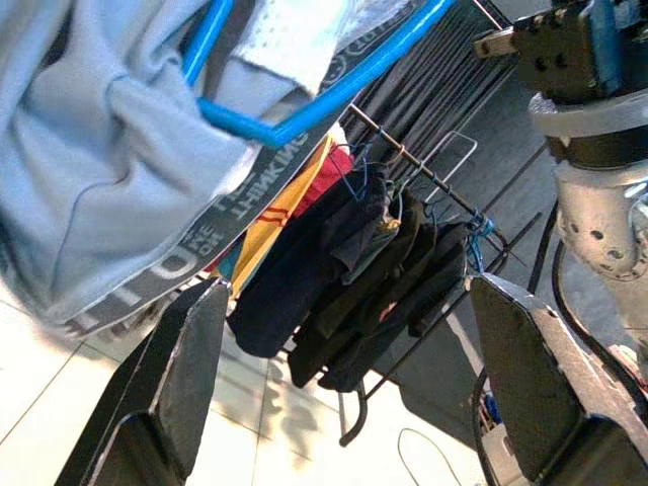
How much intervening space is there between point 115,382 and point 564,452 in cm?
7.9

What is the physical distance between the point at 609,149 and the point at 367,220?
2.291 ft

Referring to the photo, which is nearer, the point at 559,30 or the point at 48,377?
the point at 559,30

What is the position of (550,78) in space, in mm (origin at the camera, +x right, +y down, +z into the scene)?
(109, -81, 199)

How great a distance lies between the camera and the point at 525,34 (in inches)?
7.72

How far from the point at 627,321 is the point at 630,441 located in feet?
0.77

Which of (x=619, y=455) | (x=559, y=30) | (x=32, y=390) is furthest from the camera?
(x=32, y=390)

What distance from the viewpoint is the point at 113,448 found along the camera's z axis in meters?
0.06

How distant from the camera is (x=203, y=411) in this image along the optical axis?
8.9 cm

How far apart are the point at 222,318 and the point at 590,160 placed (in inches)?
7.84

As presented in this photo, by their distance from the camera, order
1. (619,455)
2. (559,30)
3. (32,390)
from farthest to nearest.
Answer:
(32,390) → (559,30) → (619,455)

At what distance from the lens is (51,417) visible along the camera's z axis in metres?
0.85

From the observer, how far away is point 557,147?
219 millimetres

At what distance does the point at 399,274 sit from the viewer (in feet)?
3.09

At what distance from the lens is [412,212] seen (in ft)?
3.02

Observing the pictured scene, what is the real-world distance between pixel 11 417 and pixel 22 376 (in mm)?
81

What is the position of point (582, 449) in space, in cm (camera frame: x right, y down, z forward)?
(4.2, 3.4, 6.7)

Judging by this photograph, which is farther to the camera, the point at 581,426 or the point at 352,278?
the point at 352,278

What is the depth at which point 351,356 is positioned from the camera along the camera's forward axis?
3.340 feet

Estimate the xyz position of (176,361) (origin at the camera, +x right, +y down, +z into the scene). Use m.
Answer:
(-0.028, 0.022, 0.076)

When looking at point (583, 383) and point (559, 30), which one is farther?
point (559, 30)

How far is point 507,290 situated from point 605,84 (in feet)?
0.49

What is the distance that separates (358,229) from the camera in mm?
899
